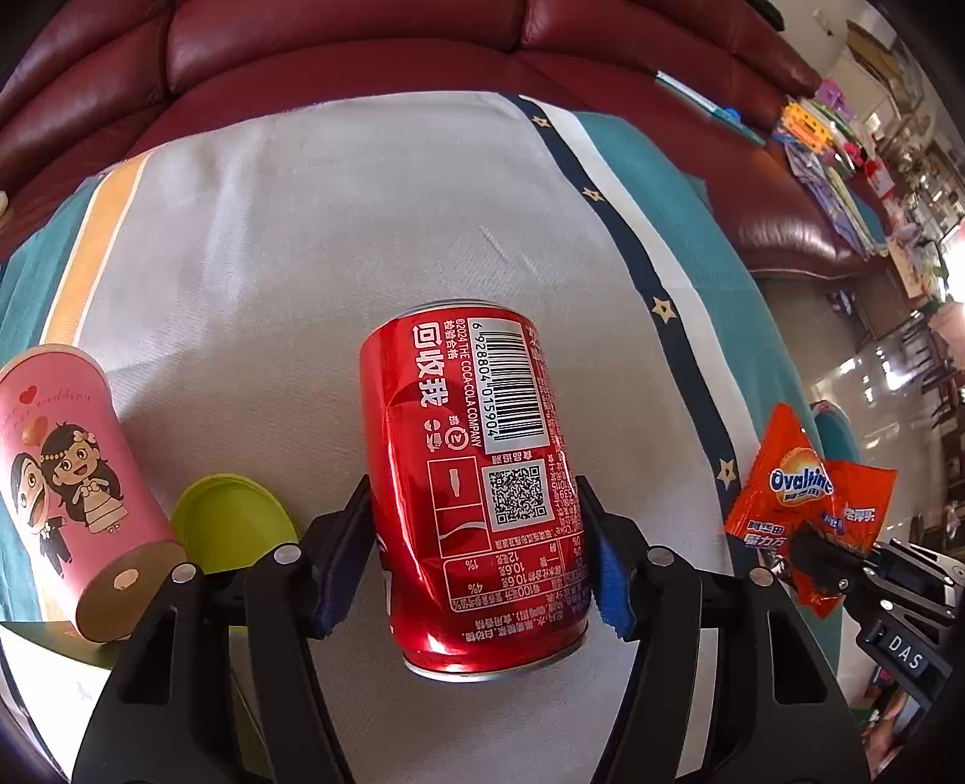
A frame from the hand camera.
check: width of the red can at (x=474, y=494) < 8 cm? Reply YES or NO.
YES.
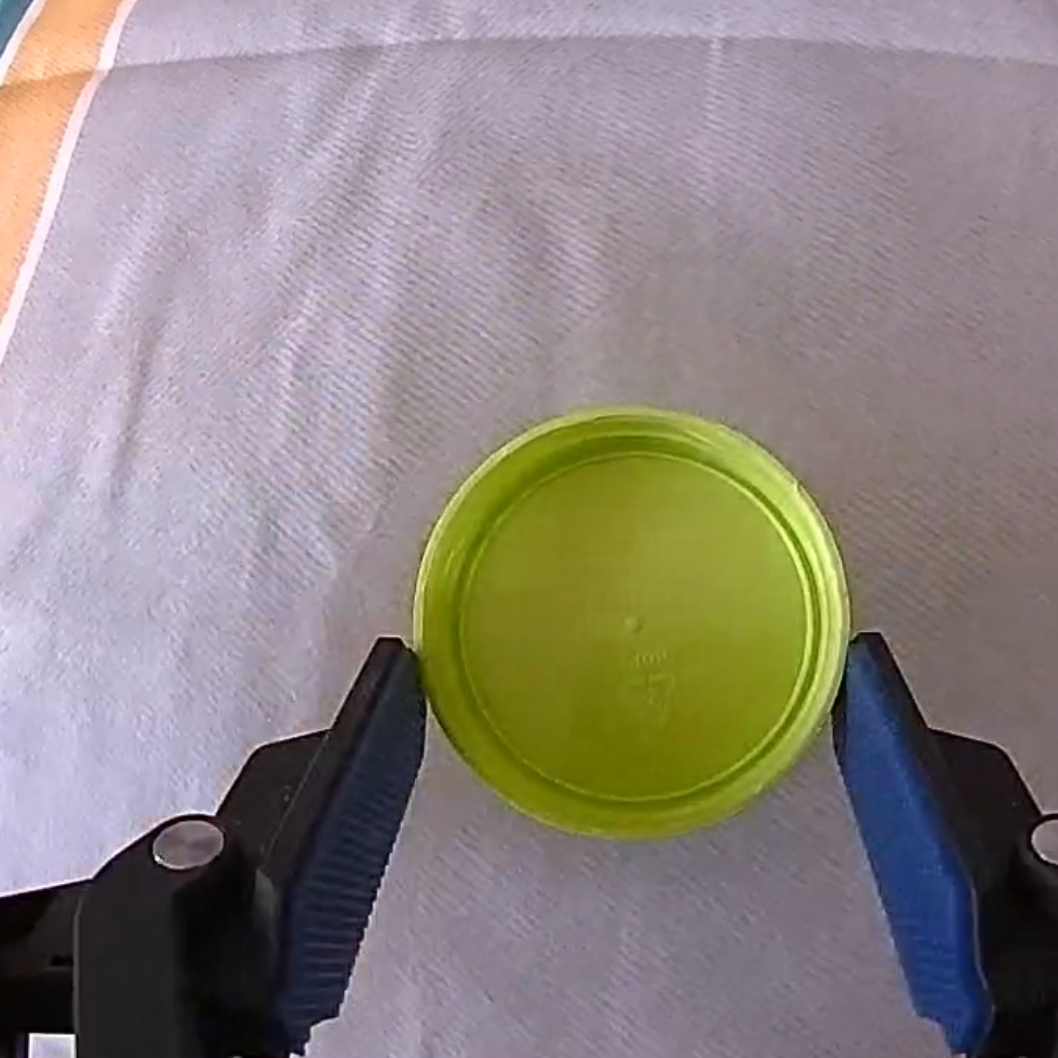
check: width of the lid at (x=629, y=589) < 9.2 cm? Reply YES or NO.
YES.
